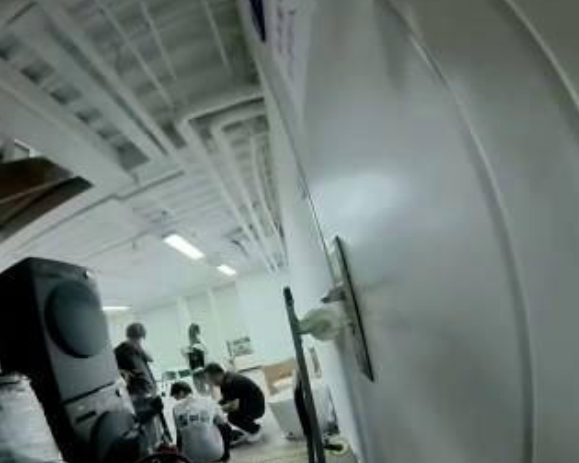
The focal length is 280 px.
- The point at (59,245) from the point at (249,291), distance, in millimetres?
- The estimated distance from the point at (249,291) to the point at (59,245) is 3885 millimetres.
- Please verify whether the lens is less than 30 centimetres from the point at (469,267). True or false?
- True
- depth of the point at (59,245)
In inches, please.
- Relative to the camera, the point at (59,245) sits at a depth of 102.6 inches.
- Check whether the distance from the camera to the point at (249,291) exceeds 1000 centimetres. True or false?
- False
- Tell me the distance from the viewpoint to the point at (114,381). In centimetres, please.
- The camera sees the point at (114,381) at a depth of 140.4 centimetres.
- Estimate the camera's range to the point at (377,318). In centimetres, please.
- The point at (377,318) is at a depth of 46.7 centimetres.
